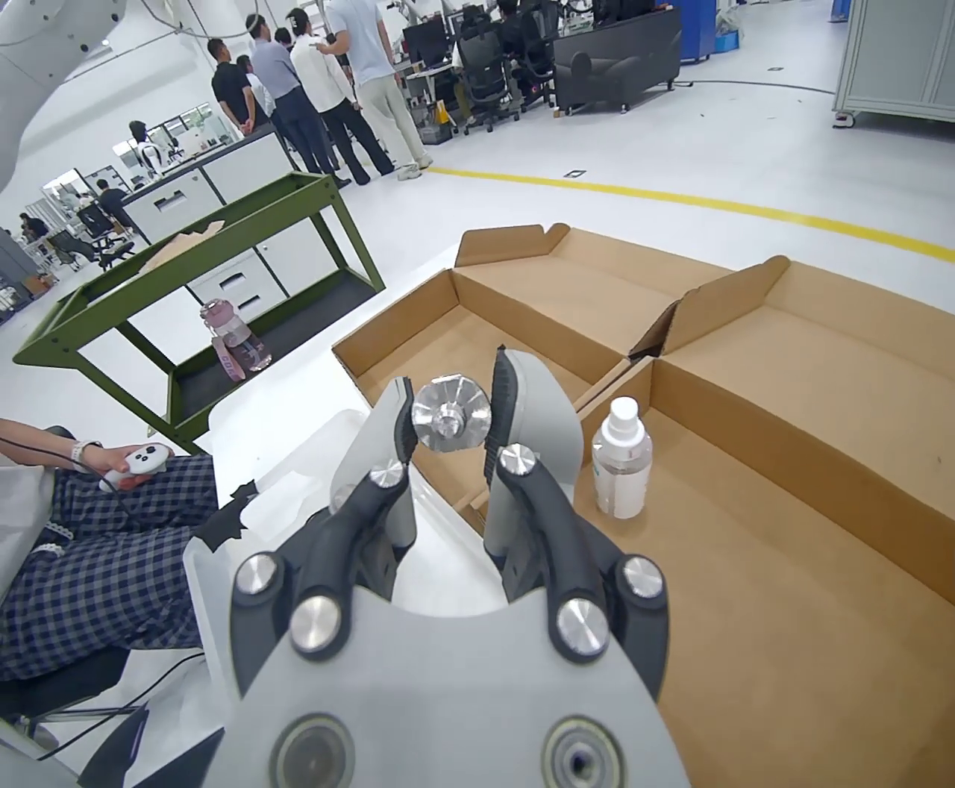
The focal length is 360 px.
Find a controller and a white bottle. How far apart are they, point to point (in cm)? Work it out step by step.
Controller: pixel (151, 458), depth: about 61.3 cm
White bottle: pixel (621, 442), depth: about 22.5 cm
Offset in the image plane: about 67.5 cm
Depth offset = 61.3 - 22.5 = 38.8 cm
Distance = sqrt(offset in the image plane^2 + depth offset^2) = sqrt(67.5^2 + 38.8^2) = 77.9 cm
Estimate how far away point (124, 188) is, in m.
4.250
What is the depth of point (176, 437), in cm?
83.9
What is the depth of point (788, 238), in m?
1.379
